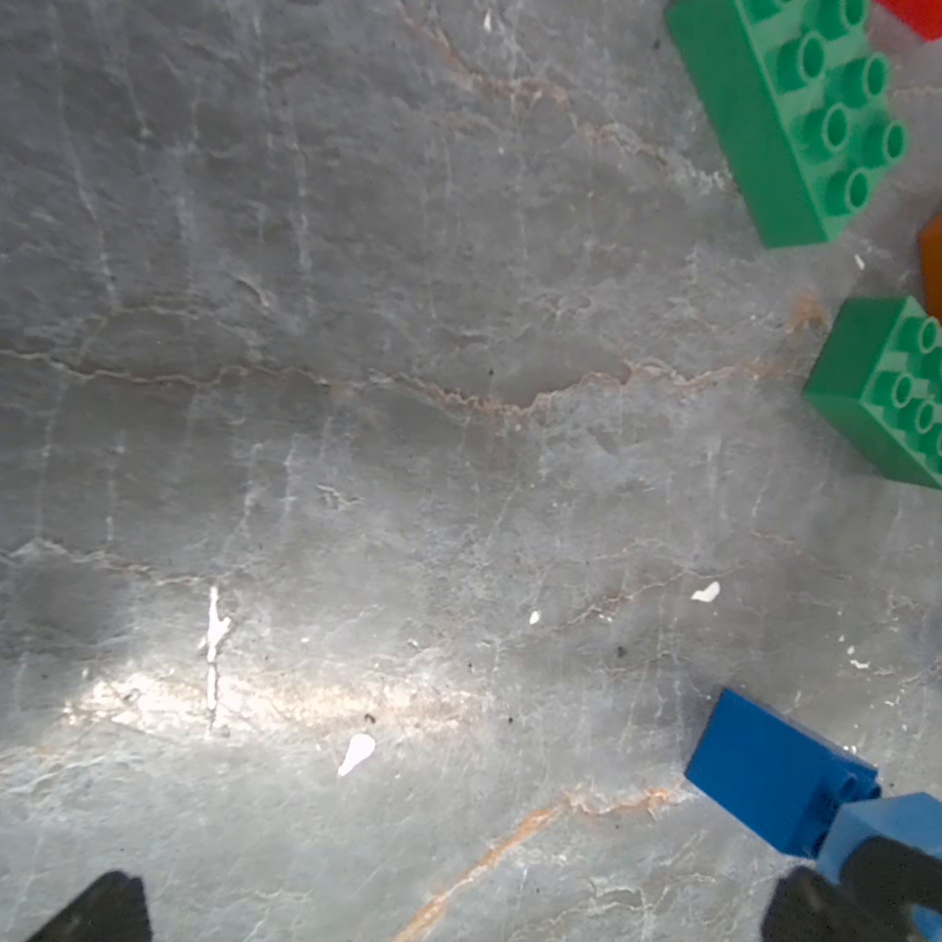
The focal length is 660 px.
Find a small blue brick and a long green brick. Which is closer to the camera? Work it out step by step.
Small blue brick: pixel (783, 778), depth ≈ 19.5 cm
Long green brick: pixel (769, 17), depth ≈ 13.8 cm
Depths: 13.8 < 19.5
Closer to the camera: long green brick
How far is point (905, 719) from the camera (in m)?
0.28
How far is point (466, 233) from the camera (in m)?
0.14
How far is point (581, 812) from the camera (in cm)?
20.2
